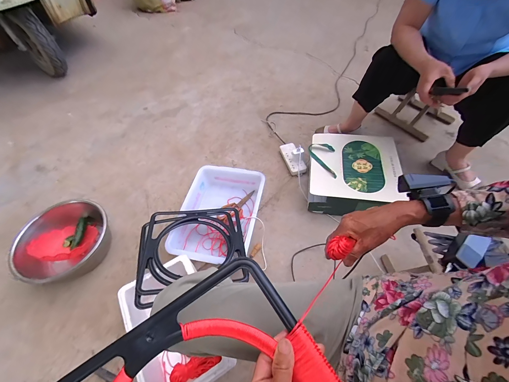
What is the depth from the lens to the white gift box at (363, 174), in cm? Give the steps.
Opposite edges: (308, 174), (402, 174)
Real span parallel to the image plane ≈ 40.1 cm
Span in pixels = 402 − 308 = 94 px
Focal length ≈ 230 px
Distance from the camera = focal length × real span ÷ span in pixels = 230 × 40.1 ÷ 94 = 98.1 cm
